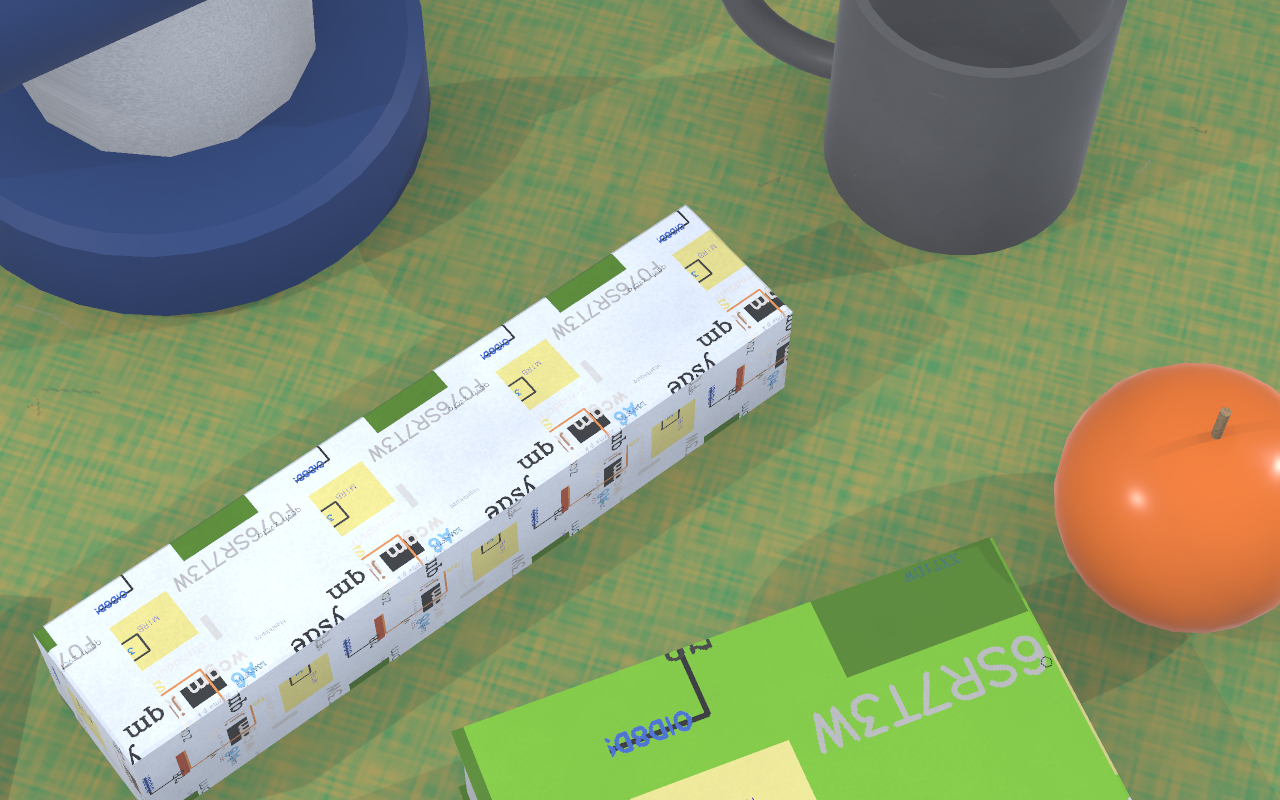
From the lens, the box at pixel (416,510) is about 0.595 m away.
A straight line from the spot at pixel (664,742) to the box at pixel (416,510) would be 0.081 m long.
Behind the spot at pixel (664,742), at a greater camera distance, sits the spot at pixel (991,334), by 0.096 m.
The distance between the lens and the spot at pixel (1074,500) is 0.596 m.
